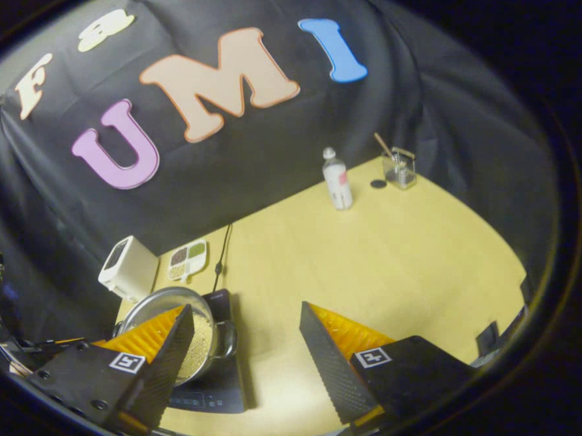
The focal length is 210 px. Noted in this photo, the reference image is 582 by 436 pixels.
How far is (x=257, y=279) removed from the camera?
0.49 m

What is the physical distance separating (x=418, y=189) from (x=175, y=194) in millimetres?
752

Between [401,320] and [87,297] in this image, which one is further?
[87,297]

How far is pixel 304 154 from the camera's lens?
2.085 ft

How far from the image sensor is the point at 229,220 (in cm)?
69.5

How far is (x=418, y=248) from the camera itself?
40.1 centimetres

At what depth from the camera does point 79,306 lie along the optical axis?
431 millimetres

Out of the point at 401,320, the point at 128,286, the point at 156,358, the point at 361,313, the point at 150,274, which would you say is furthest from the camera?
the point at 150,274

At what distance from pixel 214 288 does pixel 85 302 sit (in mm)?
676

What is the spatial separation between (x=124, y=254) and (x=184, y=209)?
0.28 meters

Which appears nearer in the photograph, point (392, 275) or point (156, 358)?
point (156, 358)

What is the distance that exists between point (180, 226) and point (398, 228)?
0.67 meters

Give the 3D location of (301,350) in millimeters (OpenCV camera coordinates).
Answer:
(34, 264, 305)

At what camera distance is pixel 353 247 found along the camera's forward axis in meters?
0.47

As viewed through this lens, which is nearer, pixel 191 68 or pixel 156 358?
pixel 156 358

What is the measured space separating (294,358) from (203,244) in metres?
0.52

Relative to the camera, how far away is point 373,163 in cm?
76.0

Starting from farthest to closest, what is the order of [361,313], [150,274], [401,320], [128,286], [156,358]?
[150,274]
[128,286]
[361,313]
[401,320]
[156,358]

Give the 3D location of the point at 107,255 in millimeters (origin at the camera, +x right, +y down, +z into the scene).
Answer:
(-736, 176, 601)

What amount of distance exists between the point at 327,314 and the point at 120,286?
65.5cm

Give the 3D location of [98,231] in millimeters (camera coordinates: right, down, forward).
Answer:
(-717, 54, 540)

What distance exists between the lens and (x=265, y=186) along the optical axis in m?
0.66

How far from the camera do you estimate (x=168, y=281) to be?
1.861 ft
